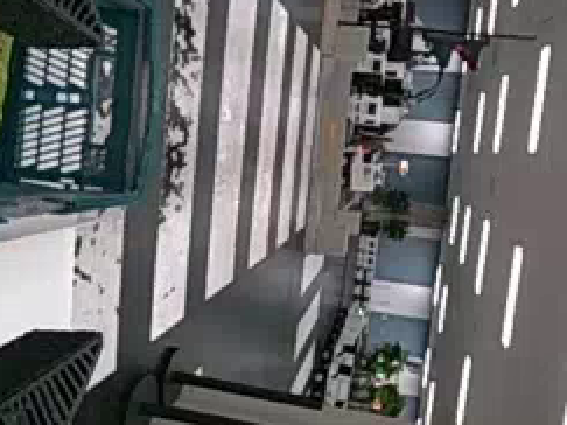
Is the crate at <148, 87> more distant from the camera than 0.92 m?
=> no
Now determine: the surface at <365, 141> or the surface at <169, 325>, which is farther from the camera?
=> The surface at <365, 141> is more distant.
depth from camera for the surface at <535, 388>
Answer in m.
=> Somewhere near 4.92 m.
